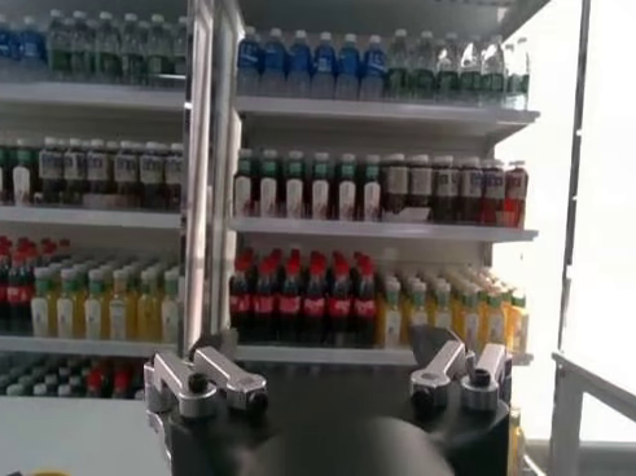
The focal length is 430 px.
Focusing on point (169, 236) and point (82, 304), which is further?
point (169, 236)

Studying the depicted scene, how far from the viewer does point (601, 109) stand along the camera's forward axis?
162.7 centimetres

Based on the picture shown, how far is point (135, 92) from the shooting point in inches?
46.43

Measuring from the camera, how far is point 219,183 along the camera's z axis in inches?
44.95

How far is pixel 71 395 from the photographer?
118.3cm

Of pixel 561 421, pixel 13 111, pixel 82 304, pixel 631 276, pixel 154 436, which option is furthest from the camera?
pixel 631 276

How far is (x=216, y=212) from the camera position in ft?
3.757

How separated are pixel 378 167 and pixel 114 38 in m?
0.845

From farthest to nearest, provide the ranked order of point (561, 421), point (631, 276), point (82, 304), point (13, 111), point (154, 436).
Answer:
point (631, 276) → point (13, 111) → point (82, 304) → point (561, 421) → point (154, 436)

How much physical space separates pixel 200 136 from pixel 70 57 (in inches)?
20.57

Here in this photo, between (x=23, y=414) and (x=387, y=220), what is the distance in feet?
3.084

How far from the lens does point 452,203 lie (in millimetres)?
1245

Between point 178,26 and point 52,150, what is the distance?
50.4cm

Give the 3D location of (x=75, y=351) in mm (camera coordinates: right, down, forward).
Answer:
(-661, 309, 1154)

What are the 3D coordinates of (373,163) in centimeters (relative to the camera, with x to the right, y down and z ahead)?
(15.8, -21.2, 123.0)

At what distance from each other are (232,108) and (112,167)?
0.390m

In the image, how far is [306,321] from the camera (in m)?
1.200

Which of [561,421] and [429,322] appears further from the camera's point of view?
[429,322]

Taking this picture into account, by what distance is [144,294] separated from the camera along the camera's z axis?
1.191 meters

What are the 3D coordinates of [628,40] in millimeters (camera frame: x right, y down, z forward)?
(1180, -749, 1638)

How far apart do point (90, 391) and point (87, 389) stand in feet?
0.144

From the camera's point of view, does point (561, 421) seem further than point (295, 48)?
No

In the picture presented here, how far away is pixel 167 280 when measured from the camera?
119.0 centimetres
